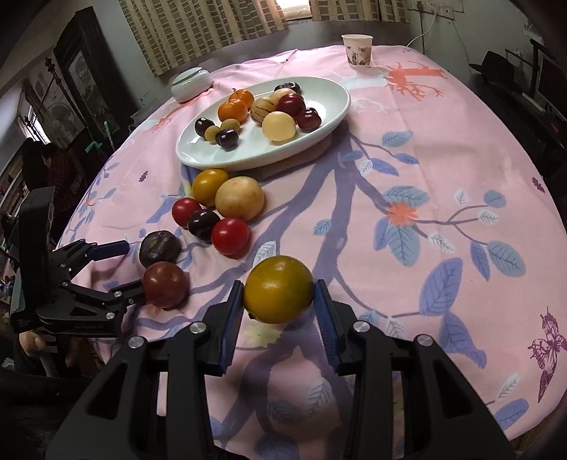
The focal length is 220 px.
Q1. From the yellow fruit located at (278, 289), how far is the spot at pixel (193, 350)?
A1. Approximately 53 mm.

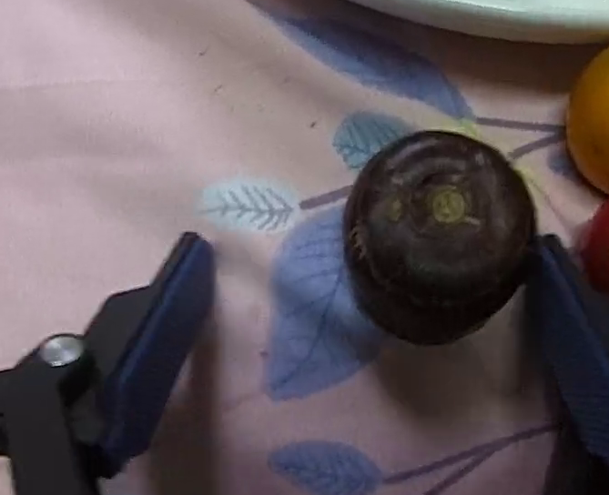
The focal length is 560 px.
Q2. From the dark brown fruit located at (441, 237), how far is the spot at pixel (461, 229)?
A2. Approximately 4 mm.

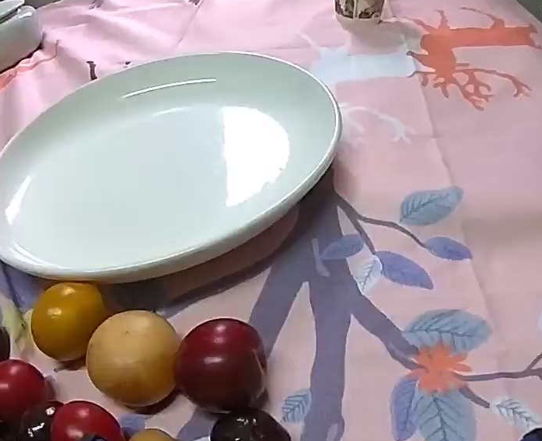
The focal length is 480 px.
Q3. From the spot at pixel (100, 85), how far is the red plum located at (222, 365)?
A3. Approximately 307 mm.

